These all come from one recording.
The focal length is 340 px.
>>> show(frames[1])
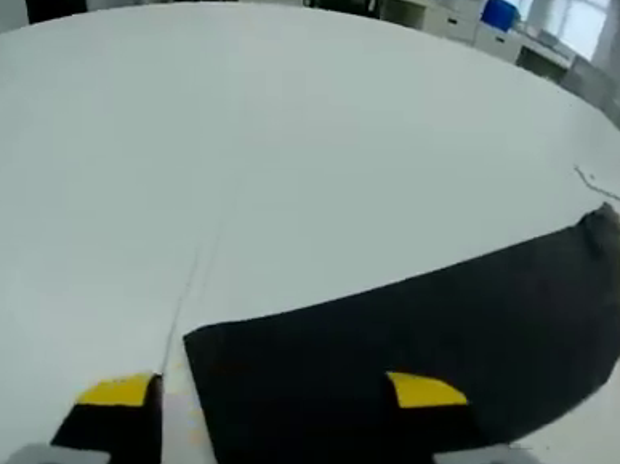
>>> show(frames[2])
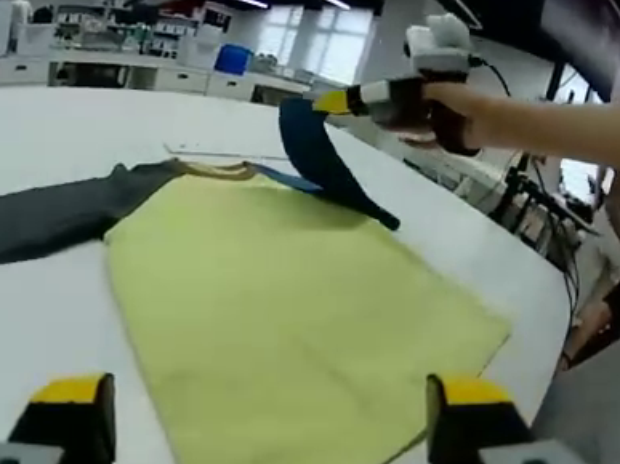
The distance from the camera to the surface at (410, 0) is 364.6 cm.
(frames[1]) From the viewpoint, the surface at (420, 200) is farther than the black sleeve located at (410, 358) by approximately 8.7 cm.
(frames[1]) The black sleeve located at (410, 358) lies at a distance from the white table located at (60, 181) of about 25.7 cm.
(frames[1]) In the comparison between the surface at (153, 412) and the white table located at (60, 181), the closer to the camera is the surface at (153, 412).
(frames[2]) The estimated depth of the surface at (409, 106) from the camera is 35.0 cm.
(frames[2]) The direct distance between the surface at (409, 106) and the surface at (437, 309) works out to 22.3 cm.
